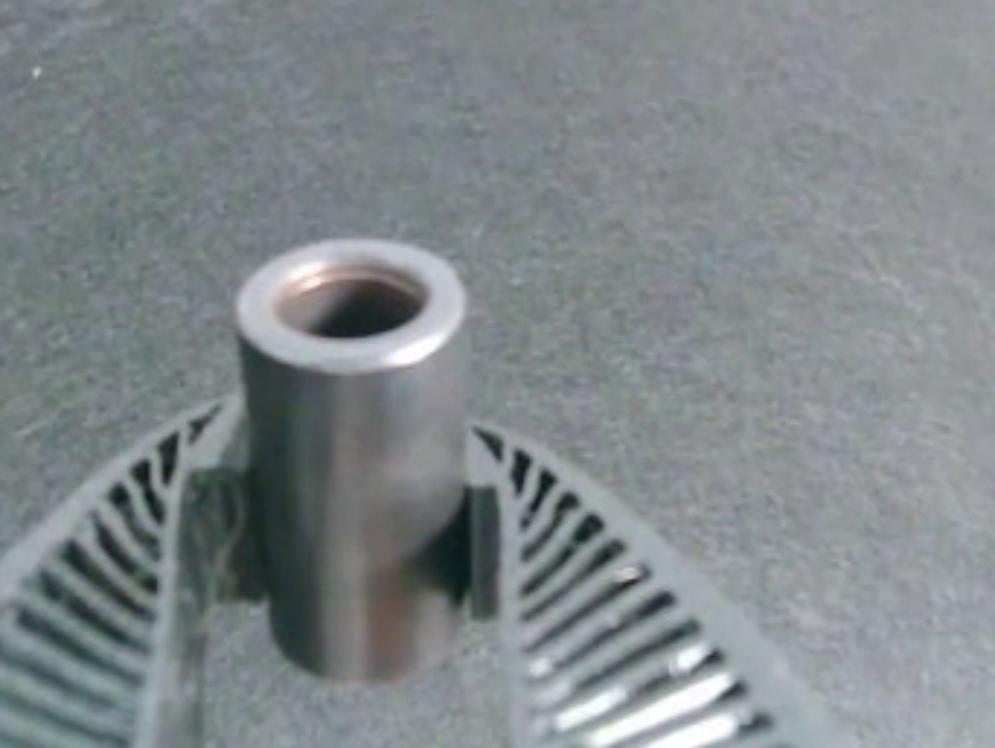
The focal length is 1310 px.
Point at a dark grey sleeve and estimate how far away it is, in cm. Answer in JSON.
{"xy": [350, 443], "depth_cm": 11.6}
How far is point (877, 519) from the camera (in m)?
0.280
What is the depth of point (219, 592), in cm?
12.3
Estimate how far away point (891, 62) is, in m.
0.366
